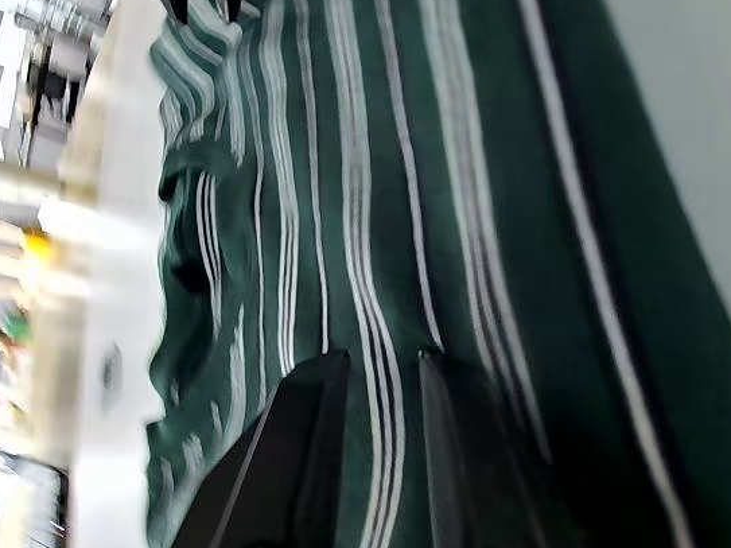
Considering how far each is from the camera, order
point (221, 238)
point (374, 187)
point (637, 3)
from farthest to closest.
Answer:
point (221, 238) → point (374, 187) → point (637, 3)

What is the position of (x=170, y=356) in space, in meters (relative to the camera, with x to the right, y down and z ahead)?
(-0.102, 0.043, 0.212)

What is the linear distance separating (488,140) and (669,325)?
0.189 feet

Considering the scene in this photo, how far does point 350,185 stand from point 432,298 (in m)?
0.05

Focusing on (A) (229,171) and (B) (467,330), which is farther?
(A) (229,171)

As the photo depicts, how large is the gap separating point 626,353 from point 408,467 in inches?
2.13

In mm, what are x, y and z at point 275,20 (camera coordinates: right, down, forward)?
(-40, -111, 195)

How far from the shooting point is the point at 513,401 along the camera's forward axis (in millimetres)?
79

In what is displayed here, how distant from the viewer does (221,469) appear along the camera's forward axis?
0.06m

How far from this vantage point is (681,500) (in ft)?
0.19

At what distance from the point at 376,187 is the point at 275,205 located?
49mm

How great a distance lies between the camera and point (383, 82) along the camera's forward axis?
132mm

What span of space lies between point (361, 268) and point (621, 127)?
0.07 metres

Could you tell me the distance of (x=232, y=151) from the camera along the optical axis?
0.636 ft

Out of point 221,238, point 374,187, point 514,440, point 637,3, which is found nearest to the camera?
point 514,440

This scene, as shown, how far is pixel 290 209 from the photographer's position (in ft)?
0.49

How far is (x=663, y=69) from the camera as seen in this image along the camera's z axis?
0.268ft

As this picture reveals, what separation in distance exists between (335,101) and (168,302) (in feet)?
0.46

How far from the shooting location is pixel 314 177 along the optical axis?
0.464 feet

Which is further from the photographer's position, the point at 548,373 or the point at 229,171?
the point at 229,171

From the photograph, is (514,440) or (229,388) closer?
(514,440)

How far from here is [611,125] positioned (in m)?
0.09

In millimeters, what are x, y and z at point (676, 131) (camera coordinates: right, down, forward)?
(58, -26, 78)
